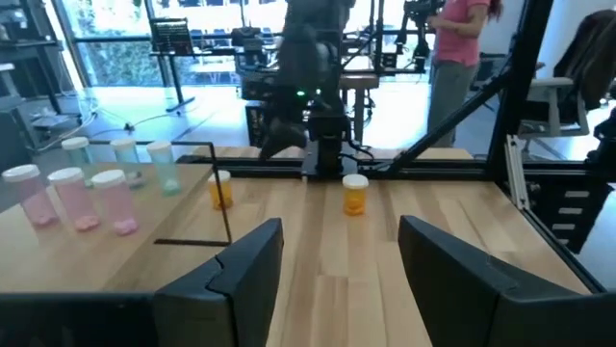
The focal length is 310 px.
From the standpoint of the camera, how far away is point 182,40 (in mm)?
3836

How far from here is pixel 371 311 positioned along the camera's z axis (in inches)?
15.37

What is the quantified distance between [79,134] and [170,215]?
3.82 metres

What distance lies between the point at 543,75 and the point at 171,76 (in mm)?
4186

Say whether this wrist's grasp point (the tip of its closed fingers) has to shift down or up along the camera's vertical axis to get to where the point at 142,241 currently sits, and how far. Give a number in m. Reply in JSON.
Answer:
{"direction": "down", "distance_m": 0.043}

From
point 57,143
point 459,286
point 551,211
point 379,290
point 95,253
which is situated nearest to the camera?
point 459,286

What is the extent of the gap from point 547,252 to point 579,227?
1.030ft

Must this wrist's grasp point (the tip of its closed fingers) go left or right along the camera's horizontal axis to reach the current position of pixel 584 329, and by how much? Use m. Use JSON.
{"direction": "right", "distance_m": 0.026}

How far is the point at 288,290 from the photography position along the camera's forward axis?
1.399ft

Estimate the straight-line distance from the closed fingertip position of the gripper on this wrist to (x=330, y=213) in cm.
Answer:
48.2

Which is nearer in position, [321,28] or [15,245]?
[15,245]

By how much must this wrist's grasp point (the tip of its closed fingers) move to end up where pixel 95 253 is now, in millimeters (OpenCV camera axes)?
(-207, 52, 172)

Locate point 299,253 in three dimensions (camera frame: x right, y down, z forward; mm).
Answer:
(-18, 120, 492)

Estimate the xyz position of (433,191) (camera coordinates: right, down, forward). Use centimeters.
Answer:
(25.4, 3.1, 64.6)

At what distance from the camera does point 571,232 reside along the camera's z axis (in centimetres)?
69.3

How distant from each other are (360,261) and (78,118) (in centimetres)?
424.4

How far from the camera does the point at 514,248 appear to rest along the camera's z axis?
0.49 meters

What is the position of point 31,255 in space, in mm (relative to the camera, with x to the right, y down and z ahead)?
(-255, 72, 281)

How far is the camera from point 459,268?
68 millimetres

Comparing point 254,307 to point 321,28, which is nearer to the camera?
point 254,307

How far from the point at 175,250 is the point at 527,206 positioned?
2.081ft

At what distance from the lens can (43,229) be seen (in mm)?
316

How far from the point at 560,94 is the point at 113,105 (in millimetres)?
4836

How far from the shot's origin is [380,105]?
3617mm

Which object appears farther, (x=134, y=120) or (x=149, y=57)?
(x=149, y=57)

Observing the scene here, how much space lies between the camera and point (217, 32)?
387.4 cm

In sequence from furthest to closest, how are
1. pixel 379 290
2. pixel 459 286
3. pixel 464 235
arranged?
pixel 464 235
pixel 379 290
pixel 459 286
